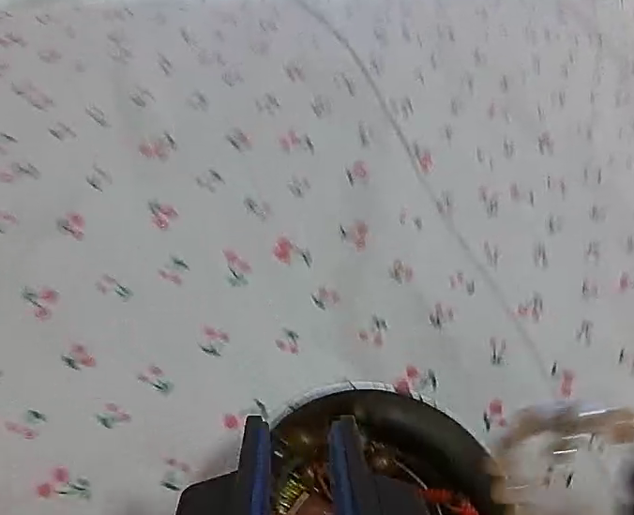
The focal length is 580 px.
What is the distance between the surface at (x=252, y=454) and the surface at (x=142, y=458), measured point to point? About 11.4 cm.
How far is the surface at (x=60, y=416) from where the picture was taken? Its depth is about 20.2 cm.
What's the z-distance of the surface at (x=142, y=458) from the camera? It's about 20.2 cm away.
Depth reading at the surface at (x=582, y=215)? About 34.4 cm from the camera.
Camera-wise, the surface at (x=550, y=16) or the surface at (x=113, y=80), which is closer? The surface at (x=113, y=80) sits closer.
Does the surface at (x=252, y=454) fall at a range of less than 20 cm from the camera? yes
